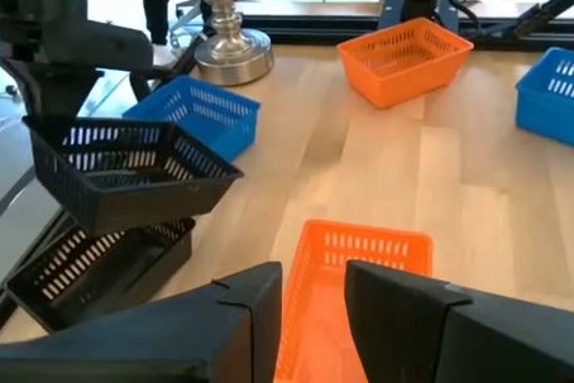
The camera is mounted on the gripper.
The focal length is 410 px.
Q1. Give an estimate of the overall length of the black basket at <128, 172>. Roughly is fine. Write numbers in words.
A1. one hundred sixty-seven millimetres

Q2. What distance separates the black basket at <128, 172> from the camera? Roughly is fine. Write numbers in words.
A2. three hundred ninety-five millimetres

